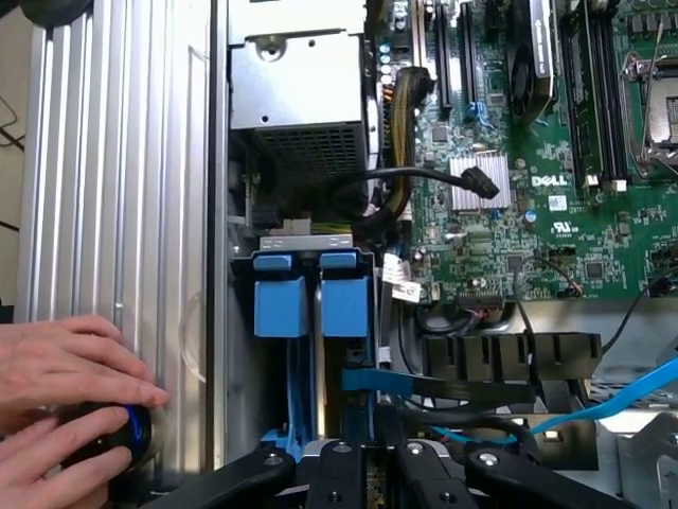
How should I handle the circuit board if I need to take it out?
Hold it by its edges and ground yourself first so static doesn't damage it.
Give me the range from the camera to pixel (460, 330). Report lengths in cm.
30.9 centimetres.
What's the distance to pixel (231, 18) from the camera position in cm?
20.4 centimetres.
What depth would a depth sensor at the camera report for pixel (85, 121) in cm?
40.1 centimetres.
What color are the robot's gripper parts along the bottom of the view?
They are mostly black.
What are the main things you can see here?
Circuit board, cables, metal box, blue plastic parts, ribbed metal surface, hands
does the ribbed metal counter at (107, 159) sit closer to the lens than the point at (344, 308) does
No.
